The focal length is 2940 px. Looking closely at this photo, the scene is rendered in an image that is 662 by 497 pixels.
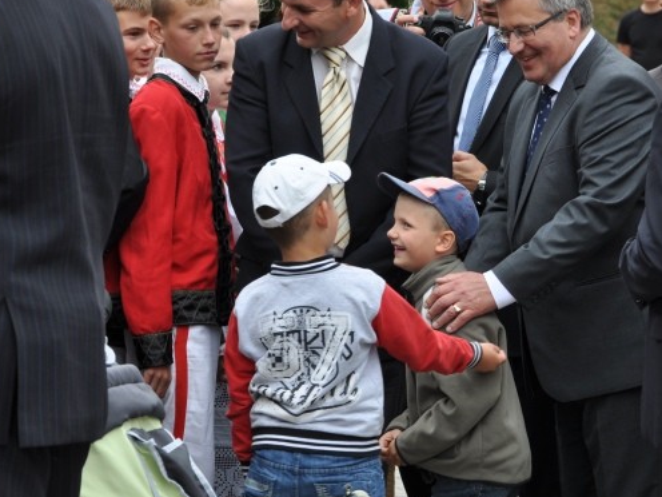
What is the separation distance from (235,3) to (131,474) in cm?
535

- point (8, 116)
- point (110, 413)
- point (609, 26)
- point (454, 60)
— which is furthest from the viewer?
point (609, 26)

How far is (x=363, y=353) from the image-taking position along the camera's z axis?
28.5 feet

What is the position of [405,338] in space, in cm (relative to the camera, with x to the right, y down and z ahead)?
(22, 27, 866)

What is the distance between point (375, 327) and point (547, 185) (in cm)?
122

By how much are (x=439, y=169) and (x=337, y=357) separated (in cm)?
178

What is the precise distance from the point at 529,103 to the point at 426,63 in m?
0.39

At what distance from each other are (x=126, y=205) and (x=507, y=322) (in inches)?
58.7

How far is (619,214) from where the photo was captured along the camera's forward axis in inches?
367

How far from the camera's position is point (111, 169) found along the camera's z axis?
22.6 feet

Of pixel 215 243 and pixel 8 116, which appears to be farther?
pixel 215 243

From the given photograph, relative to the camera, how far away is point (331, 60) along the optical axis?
33.5 feet

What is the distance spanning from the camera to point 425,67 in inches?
404

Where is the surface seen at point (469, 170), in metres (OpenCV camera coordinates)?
(0.52, -0.29, 10.96)

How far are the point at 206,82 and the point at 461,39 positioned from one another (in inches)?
41.3

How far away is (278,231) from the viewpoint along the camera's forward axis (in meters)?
8.77

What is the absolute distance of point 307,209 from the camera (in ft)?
28.5

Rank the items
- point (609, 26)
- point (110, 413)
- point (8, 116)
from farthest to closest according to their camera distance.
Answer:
point (609, 26) > point (110, 413) > point (8, 116)

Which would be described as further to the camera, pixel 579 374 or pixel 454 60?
pixel 454 60

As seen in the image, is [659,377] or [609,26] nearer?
[659,377]

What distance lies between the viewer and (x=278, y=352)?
868cm

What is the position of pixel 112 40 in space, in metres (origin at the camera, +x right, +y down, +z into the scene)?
(-0.50, -0.48, 6.80)

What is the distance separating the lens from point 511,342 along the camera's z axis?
1048 cm
